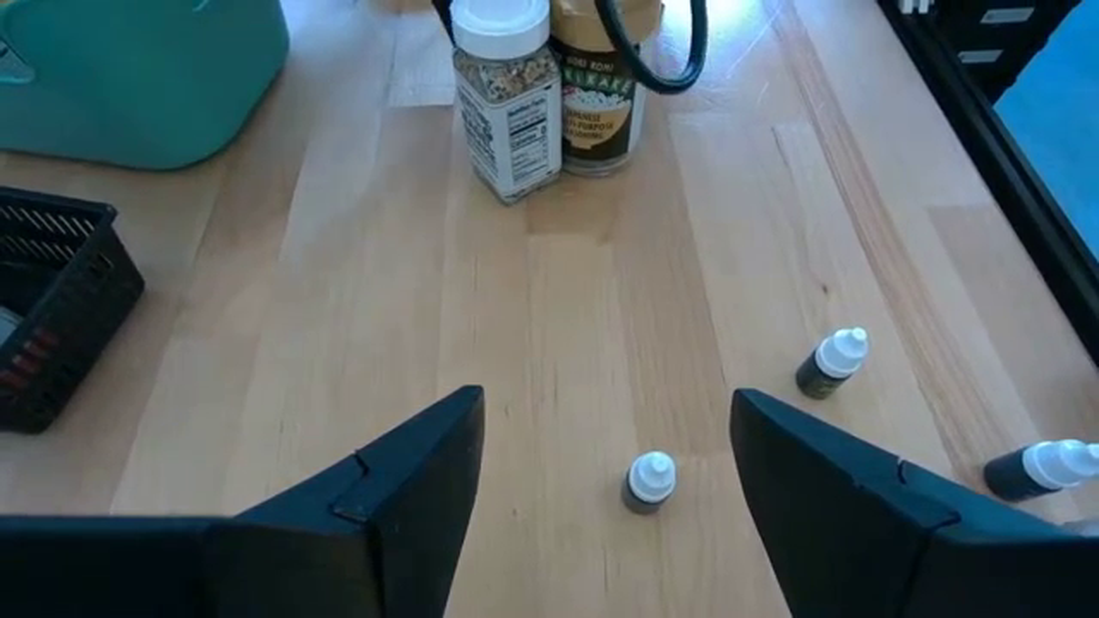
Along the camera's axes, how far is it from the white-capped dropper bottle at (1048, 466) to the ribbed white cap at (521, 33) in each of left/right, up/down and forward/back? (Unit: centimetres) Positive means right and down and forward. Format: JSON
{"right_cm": -20.9, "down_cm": -18.3, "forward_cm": 2.5}
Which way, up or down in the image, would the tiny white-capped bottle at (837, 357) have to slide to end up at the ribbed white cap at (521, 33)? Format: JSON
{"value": "up"}
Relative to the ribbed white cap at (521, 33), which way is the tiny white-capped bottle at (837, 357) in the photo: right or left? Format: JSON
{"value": "right"}
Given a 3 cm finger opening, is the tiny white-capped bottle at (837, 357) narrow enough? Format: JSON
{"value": true}
